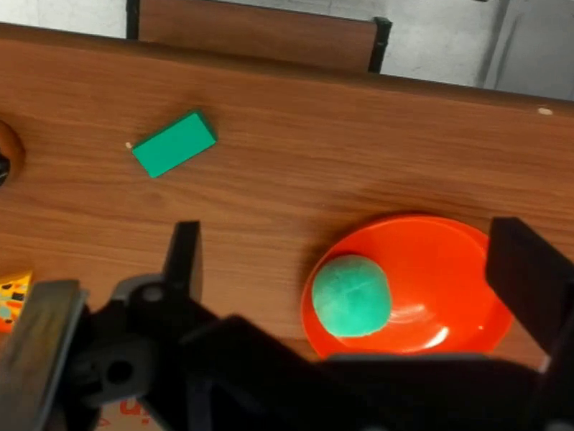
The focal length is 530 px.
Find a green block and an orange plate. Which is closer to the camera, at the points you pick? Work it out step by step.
Green block: pixel (186, 137), depth ~ 39.5 cm
Orange plate: pixel (448, 317), depth ~ 47.7 cm
Comparison: 39.5 < 47.7
Closer: green block
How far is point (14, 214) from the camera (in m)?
0.450
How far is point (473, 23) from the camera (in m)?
1.103
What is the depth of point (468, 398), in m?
0.088
